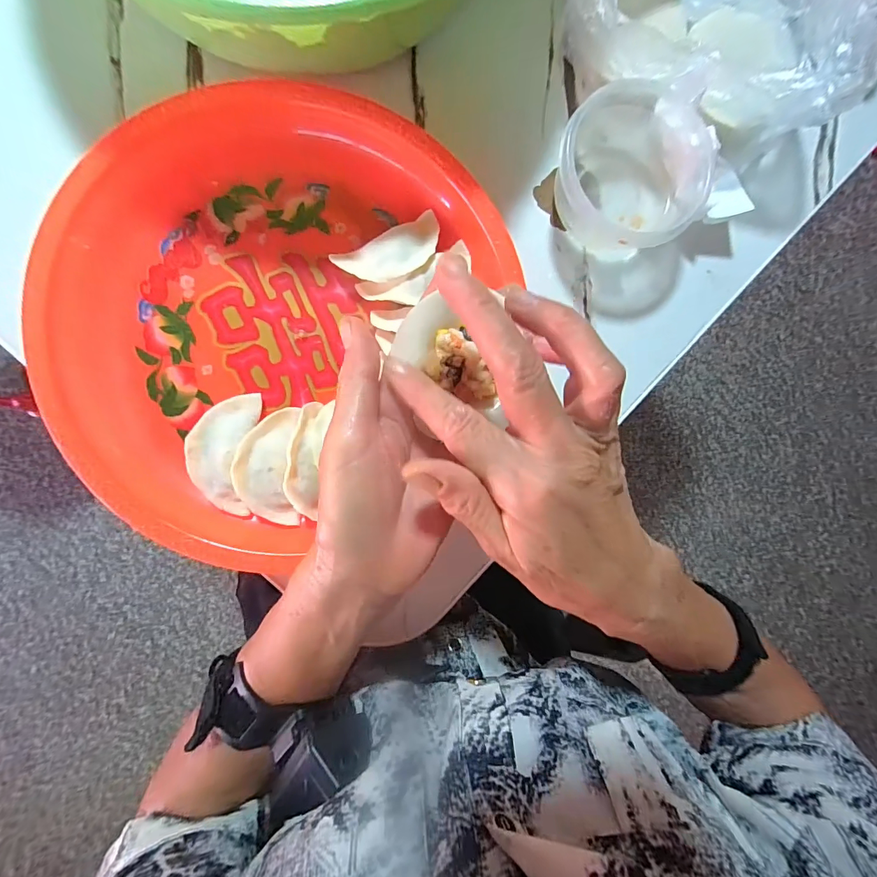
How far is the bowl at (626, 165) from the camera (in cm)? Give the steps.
Opposite edges: (635, 79), (635, 250)
Physical span ≈ 12.0 cm
Span in the image = 250 - 79 = 171 px
Focal length ≈ 410 px
Distance from the camera = focal length × physical span / span in the image = 410 × 12.0 / 171 = 28.8 cm
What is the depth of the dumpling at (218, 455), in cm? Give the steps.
Opposite edges: (247, 394), (233, 515)
Physical span ≈ 7.9 cm
Span in the image = √((247 - 233)² + (515 - 394)²) = 122 px
Distance from the camera = focal length × physical span / span in the image = 410 × 7.9 / 122 = 26.5 cm
